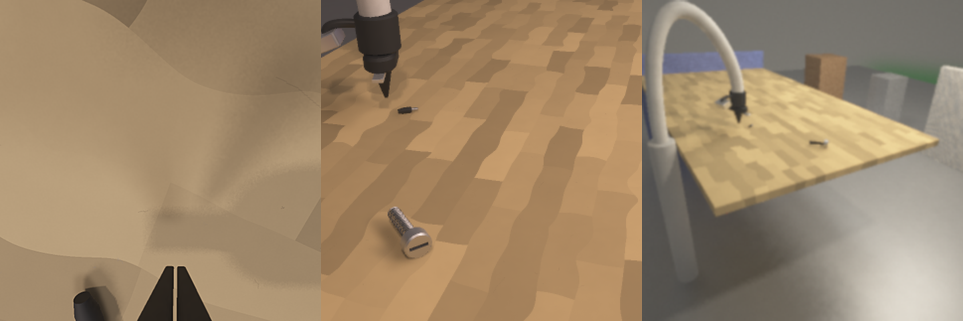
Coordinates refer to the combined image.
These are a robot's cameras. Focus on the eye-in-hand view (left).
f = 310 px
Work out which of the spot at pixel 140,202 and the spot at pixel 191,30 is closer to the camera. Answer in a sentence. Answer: The spot at pixel 191,30 is closer to the camera.
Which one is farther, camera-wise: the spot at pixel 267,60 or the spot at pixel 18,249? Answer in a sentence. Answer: The spot at pixel 18,249 lies farther out.
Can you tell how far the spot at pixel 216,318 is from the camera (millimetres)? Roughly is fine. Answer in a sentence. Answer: The depth is 135 mm.
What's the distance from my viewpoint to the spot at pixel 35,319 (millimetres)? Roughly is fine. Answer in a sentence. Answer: I'd say 138 mm.
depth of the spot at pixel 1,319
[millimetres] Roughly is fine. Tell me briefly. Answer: About 139 mm.
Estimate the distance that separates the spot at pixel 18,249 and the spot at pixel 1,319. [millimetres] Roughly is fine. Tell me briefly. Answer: 38 mm or so.
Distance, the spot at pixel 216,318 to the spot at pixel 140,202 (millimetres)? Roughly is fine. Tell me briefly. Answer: Close to 64 mm.
